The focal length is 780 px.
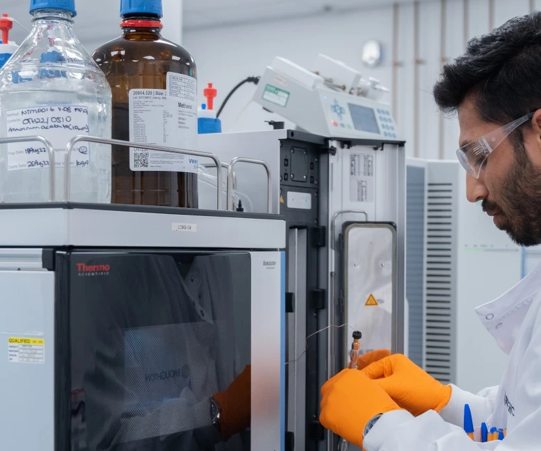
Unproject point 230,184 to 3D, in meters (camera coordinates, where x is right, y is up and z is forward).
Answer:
(-0.06, 0.06, 1.13)

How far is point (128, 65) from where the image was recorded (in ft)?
3.68

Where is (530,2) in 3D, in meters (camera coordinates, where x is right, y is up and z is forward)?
(1.39, 1.19, 4.17)

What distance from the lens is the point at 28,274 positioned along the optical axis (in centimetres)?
86

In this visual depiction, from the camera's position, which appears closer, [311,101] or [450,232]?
[311,101]

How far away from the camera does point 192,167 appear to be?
1108mm

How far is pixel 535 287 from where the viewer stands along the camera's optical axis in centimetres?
115

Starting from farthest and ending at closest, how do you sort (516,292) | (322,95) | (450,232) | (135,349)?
(450,232)
(322,95)
(516,292)
(135,349)

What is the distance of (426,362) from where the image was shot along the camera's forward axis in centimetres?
246

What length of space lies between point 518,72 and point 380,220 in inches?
26.0

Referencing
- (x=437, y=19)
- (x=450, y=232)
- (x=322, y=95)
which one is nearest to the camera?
(x=322, y=95)

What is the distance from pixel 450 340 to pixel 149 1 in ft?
5.36

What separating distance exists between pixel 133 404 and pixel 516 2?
12.7 feet

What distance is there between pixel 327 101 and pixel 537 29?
2.58 feet

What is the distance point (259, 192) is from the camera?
145cm

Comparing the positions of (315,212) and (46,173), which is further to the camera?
(315,212)

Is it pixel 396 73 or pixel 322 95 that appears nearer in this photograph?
pixel 322 95

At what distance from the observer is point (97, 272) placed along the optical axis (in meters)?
0.86

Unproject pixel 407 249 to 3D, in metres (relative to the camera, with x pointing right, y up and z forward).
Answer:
(0.41, -0.07, 2.35)

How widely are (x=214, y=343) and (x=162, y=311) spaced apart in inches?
4.3

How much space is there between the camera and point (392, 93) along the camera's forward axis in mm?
4590

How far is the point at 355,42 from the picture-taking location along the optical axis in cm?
471

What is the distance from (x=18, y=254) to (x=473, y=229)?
75.5 inches
